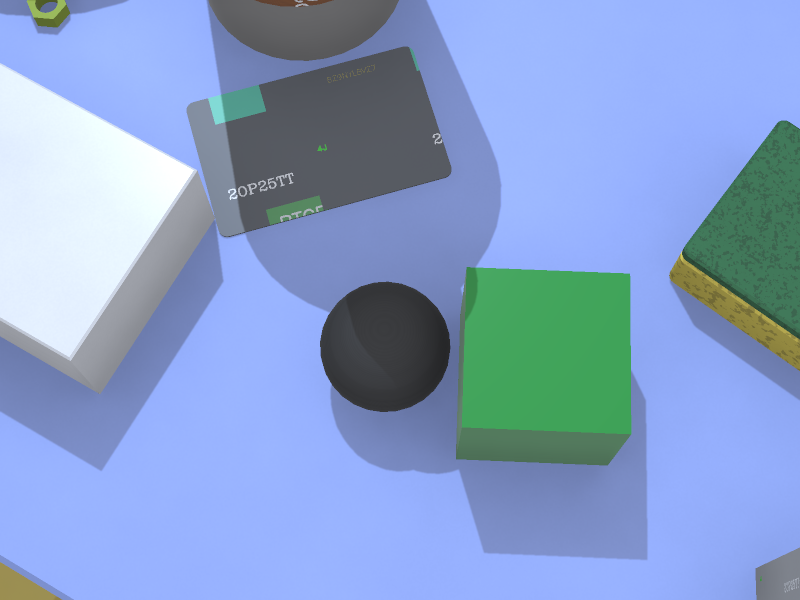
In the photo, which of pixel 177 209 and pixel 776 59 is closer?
pixel 177 209

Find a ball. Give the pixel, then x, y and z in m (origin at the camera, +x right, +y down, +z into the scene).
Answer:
(385,347), at (-0.005, 0.015, 0.436)

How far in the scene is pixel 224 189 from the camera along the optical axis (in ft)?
1.63

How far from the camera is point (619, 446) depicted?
43.7cm

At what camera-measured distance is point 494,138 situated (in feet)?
1.65

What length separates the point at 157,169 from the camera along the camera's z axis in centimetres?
45.1

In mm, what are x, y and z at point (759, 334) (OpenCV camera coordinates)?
(122, 12, 472)

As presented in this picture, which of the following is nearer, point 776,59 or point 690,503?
point 690,503

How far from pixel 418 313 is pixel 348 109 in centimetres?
10.0

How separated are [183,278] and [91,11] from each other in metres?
0.11

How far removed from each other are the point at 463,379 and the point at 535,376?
0.072ft

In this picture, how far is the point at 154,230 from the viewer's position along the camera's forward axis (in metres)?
0.44

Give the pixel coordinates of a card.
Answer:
(317, 141)

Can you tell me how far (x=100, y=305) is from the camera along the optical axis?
1.433 feet

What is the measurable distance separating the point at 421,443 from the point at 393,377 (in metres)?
0.04

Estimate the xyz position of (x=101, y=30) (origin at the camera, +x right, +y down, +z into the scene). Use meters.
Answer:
(-0.111, -0.100, 0.517)

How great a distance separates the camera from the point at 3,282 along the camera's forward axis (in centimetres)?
43.9

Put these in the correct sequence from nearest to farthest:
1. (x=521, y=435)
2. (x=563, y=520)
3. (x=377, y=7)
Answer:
1. (x=521, y=435)
2. (x=563, y=520)
3. (x=377, y=7)

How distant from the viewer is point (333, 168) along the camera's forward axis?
499mm
